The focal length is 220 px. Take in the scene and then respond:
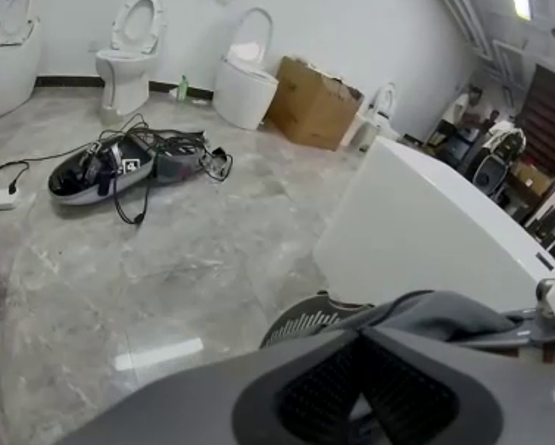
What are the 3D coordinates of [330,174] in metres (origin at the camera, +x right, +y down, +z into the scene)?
(0.398, -0.377, 1.676)

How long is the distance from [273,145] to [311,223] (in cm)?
89.9

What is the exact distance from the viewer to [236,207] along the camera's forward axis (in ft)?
3.45

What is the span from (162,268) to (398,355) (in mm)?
773

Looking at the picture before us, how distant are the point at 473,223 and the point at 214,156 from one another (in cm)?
125.8

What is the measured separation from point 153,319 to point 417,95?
13.479 ft

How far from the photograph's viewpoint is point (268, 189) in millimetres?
1241

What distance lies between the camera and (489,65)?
2411 mm

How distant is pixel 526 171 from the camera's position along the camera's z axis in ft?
5.42

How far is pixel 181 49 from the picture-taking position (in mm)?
1680

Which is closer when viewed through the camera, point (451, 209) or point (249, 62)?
point (451, 209)

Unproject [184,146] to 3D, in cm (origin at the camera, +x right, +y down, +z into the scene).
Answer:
(-50.4, -39.1, 118.1)

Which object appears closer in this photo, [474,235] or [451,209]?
[474,235]

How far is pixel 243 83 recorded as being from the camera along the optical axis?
159.6 cm

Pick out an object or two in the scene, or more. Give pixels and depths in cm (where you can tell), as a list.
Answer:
- cloth [451, 314]
- basket [301, 320]: 46.4 cm

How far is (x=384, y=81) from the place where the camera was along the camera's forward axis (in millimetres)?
2501

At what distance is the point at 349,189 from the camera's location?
728mm

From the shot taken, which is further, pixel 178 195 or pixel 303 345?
pixel 178 195
